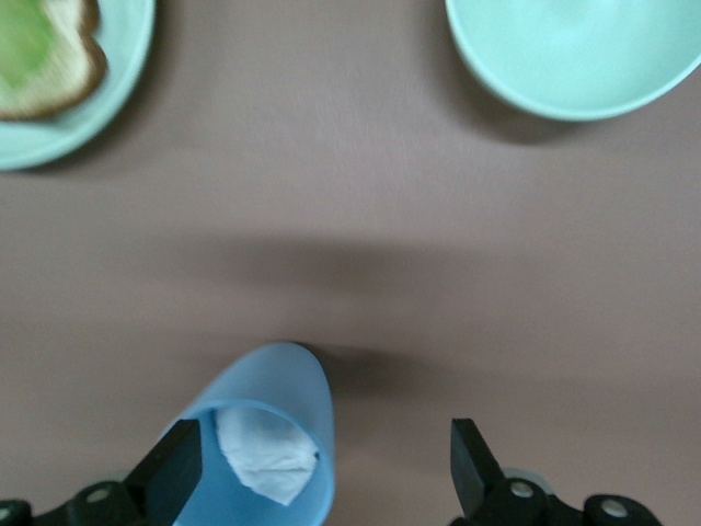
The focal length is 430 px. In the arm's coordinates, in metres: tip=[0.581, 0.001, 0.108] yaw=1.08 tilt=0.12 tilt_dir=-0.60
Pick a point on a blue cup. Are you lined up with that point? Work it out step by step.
Blue cup: pixel (278, 378)
Where the gripper would land: (340, 326)
Gap right in the picture ≈ -0.028 m
Gap up in the picture ≈ -0.003 m
Picture right, in the arm's axes = (cos(yaw), sin(yaw)) = (cos(1.08), sin(1.08)) = (0.471, 0.882)
Picture up, in the arm's axes = (-sin(yaw), cos(yaw)) = (-0.882, 0.471)
Move = gap right × picture right + gap up × picture up = -0.028 × (0.471, 0.882) + (-0.003) × (-0.882, 0.471) = (-0.011, -0.026) m
New position = tip + move = (0.581, 0.001) + (-0.011, -0.026) = (0.570, -0.025) m
Distance to move = √((-0.011)² + (-0.026)²) = 0.028 m
Lined up (within 0.02 m)? 0.028 ≥ 0.02, so no
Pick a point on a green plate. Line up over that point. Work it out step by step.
Green plate: pixel (33, 143)
Where the gripper would land: (340, 326)
Gap right in the picture ≈ -0.178 m
Gap up in the picture ≈ 0.118 m
Picture right, in the arm's axes = (cos(yaw), sin(yaw)) = (cos(1.08), sin(1.08)) = (0.471, 0.882)
Picture up, in the arm's axes = (-sin(yaw), cos(yaw)) = (-0.882, 0.471)
Move = gap right × picture right + gap up × picture up = -0.178 × (0.471, 0.882) + 0.118 × (-0.882, 0.471) = (-0.188, -0.101) m
New position = tip + move = (0.581, 0.001) + (-0.188, -0.101) = (0.393, -0.100) m
Distance to move = √((-0.188)² + (-0.101)²) = 0.213 m
Lined up before moving (within 0.02 m)? 0.213 ≥ 0.02, so no
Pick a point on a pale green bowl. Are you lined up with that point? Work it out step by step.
Pale green bowl: pixel (563, 59)
Where the gripper would land: (340, 326)
Gap right in the picture ≈ 0.129 m
Gap up in the picture ≈ 0.157 m
Picture right, in the arm's axes = (cos(yaw), sin(yaw)) = (cos(1.08), sin(1.08)) = (0.471, 0.882)
Picture up, in the arm's axes = (-sin(yaw), cos(yaw)) = (-0.882, 0.471)
Move = gap right × picture right + gap up × picture up = 0.129 × (0.471, 0.882) + 0.157 × (-0.882, 0.471) = (-0.078, 0.188) m
New position = tip + move = (0.581, 0.001) + (-0.078, 0.188) = (0.503, 0.189) m
Distance to move = √((-0.078)² + 0.188²) = 0.204 m
Lined up (within 0.02 m)? 0.204 ≥ 0.02, so no
